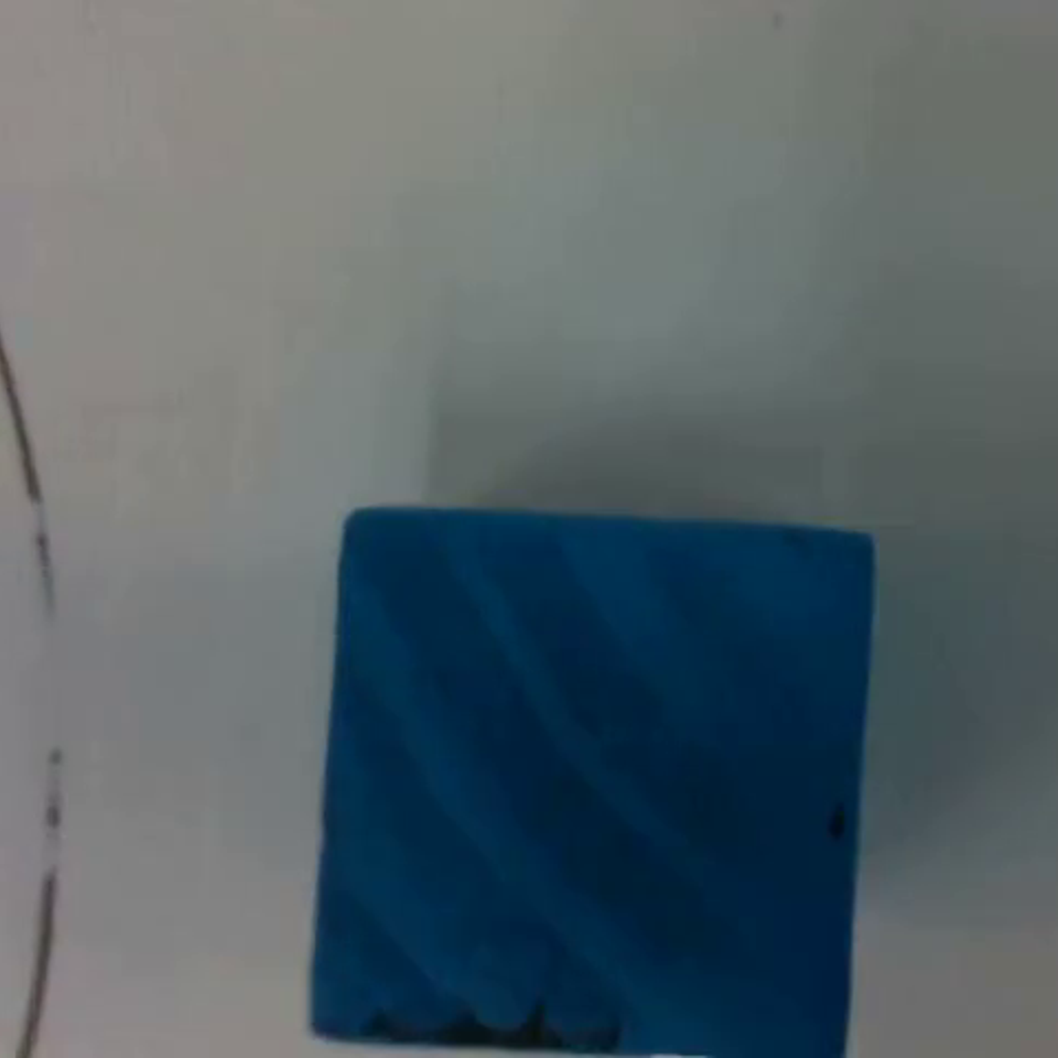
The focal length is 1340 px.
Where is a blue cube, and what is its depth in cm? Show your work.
Position in the image: (596, 772)
Edges: (325, 772), (860, 796)
Size in the image = √((860 − 325)² + (796 − 772)²) = 536 px
Real size ≈ 4.8 cm
Depth = focal length × real size ÷ size in the image = 1340 × 4.8 ÷ 536 = 12.0 cm
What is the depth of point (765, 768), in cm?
12.2
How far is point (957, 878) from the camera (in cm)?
17.3
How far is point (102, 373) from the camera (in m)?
0.176
